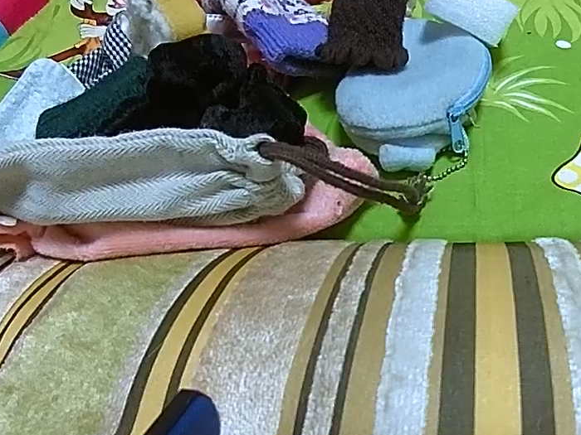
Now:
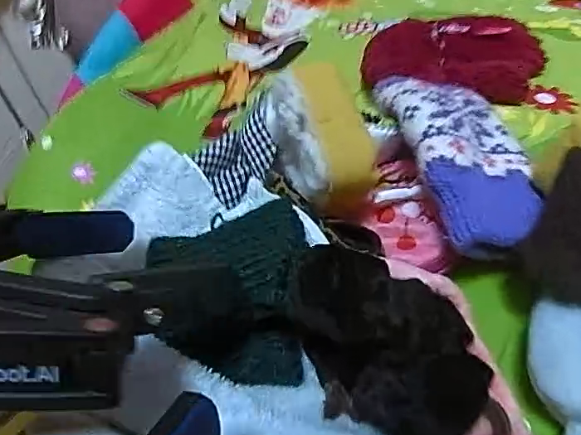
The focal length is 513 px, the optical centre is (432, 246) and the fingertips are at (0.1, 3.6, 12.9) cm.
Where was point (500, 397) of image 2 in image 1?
[318, 136]
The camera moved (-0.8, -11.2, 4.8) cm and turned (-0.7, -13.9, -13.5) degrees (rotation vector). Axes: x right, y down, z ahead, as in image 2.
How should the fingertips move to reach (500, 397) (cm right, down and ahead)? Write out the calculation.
Same point in image 1: (318, 136)
Lens distortion: small
With the camera's turn undone = (318, 136) rotated by (0.7, 13.9, 13.5) degrees = (472, 123)
Parallax in y = 123 - 397 = -274 px
Pixels from centre = 123 - 246 = -123 px
Depth = (focal length · move down - pixels from centre · move ahead) / parallax = (513 · (-11.2) - (-123) · 4.8) / (-274) = (-5745.6 - (-590.4)) / (-274) = -5155.2 / (-274) = 18.8 cm
Right of the camera ≈ 2.6 cm
Down from the camera ≈ 5.8 cm
From the fingertips = (right, down, depth) - fingertips = (2.6, 5.8, 18.8) - (0.1, 3.6, 12.9) = (2.5, 2.2, 5.9) cm
Is that point where the fingertips would close? no
